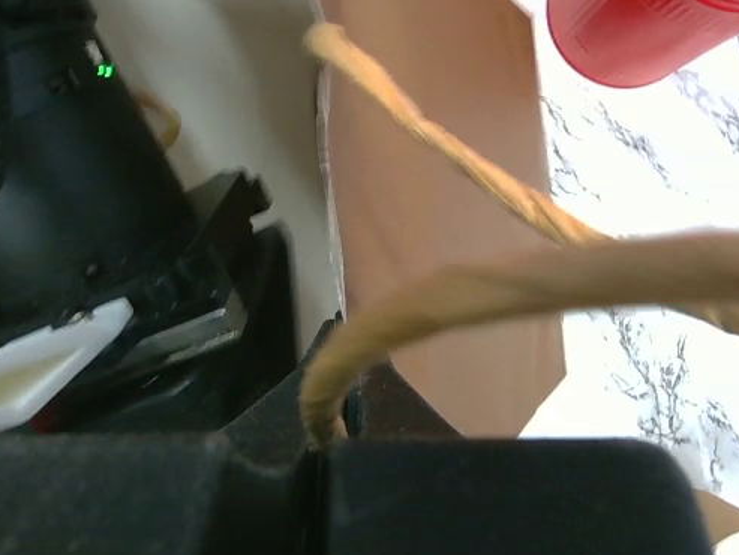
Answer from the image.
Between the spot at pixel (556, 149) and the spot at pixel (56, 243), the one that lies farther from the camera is the spot at pixel (556, 149).
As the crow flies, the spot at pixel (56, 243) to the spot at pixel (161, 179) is 2.7 cm.
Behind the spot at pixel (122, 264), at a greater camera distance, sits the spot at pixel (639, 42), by 19.9 cm.
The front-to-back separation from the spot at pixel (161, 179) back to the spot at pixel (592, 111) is 26.0 cm.
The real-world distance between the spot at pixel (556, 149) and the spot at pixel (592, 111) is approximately 3.6 cm.
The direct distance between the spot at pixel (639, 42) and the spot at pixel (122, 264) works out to 31.1 cm.
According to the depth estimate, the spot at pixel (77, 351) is 11.3 cm from the camera.
